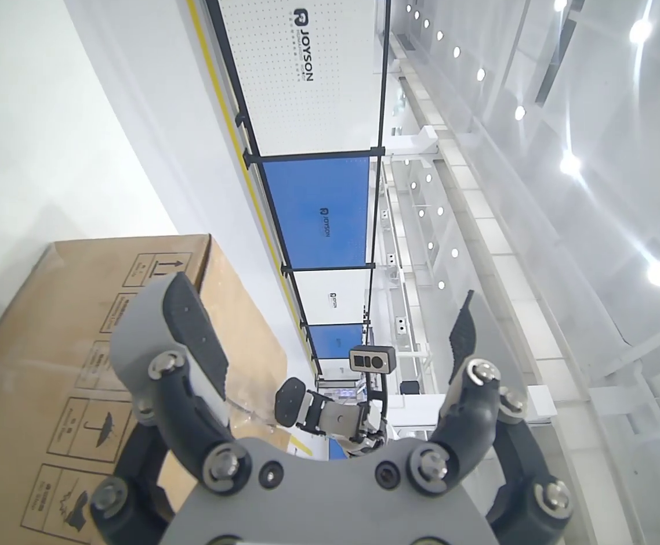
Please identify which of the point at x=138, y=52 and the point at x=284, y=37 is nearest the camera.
point at x=138, y=52
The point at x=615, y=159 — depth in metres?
3.96
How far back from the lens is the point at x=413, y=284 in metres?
8.50
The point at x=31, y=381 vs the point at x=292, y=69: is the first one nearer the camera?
yes
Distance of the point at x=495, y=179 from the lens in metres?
7.00
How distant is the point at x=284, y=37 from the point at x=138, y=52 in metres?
0.99
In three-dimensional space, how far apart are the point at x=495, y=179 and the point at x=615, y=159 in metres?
3.10
